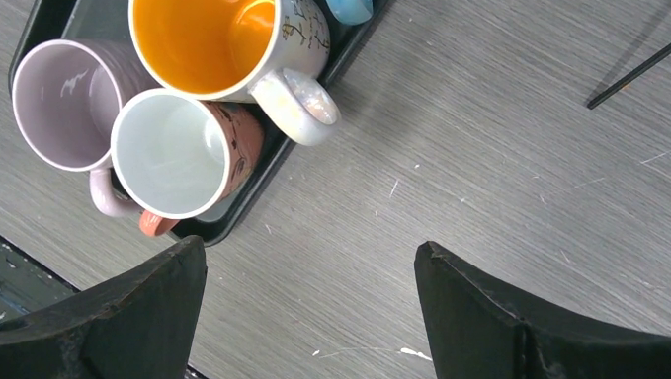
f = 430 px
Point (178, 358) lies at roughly 119 mm from the camera.
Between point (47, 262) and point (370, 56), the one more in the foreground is point (370, 56).
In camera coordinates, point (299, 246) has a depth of 370 mm.
